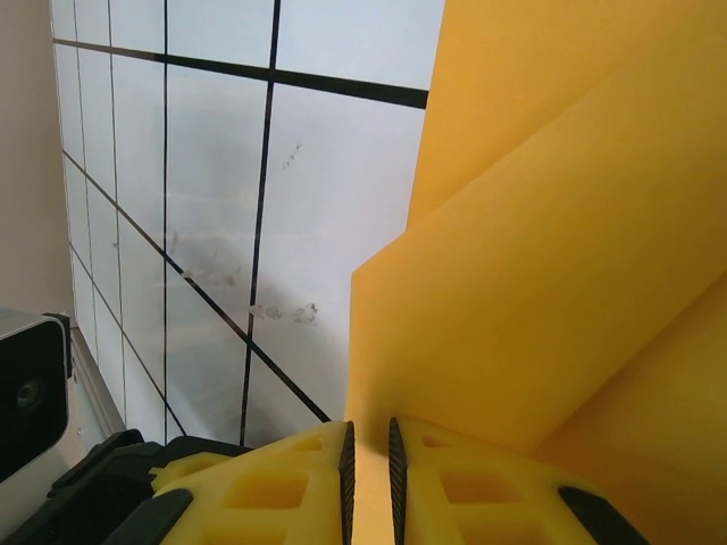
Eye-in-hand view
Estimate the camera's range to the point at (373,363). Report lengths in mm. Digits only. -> 94
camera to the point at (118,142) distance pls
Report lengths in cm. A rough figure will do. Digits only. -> 29
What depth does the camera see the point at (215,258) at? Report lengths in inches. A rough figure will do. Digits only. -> 8
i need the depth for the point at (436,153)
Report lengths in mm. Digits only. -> 88
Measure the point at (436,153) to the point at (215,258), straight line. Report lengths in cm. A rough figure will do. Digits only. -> 13
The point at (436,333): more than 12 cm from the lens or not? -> No
